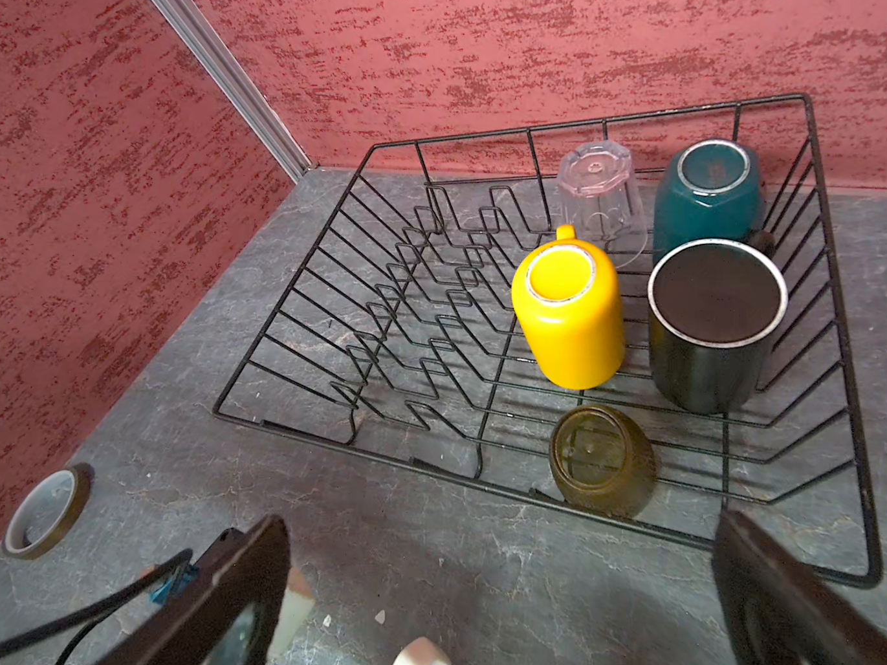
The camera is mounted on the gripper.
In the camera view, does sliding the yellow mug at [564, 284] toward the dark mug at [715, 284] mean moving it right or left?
Right
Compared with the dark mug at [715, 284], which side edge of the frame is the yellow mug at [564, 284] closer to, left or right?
Left
